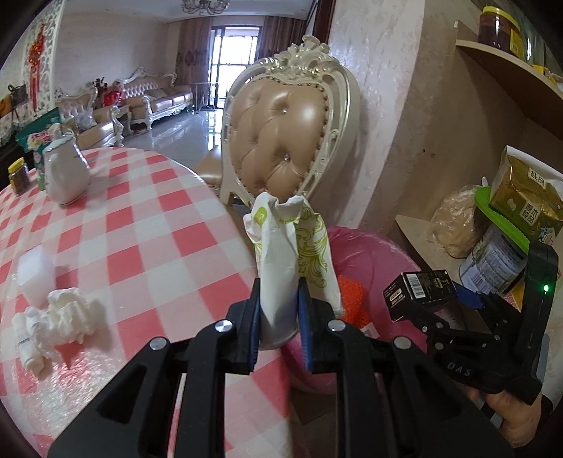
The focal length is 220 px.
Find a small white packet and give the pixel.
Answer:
[28, 347]

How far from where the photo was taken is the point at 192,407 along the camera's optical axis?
0.128 ft

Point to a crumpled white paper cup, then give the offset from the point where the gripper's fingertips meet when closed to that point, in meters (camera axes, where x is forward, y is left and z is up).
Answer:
(289, 254), offset (-0.020, -0.004, 0.023)

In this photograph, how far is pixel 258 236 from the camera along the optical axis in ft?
0.422

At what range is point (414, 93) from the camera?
25.1cm

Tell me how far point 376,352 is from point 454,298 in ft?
0.653

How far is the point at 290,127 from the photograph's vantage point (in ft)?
1.544

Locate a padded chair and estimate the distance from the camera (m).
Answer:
(285, 130), 0.481 m

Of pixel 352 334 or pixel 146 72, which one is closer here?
pixel 352 334

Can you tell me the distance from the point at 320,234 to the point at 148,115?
401.8 cm

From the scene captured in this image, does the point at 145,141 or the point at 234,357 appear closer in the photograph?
the point at 234,357

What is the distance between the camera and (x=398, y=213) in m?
0.388

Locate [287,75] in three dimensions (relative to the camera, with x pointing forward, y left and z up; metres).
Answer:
(0.514, -0.018, 0.457)

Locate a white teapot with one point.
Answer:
(65, 174)

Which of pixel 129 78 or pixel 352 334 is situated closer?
pixel 352 334

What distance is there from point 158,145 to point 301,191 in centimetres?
311.5

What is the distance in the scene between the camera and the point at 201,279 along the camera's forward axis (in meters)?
0.247

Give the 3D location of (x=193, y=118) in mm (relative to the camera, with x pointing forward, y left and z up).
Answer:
(3999, 1931, 2483)

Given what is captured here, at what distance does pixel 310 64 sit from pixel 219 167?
0.764 m

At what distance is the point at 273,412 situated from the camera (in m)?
0.146

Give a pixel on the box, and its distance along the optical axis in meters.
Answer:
(421, 287), 0.176 meters

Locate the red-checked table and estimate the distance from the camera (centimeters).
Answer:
[141, 247], 26.7 centimeters

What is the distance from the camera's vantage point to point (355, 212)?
0.463 meters
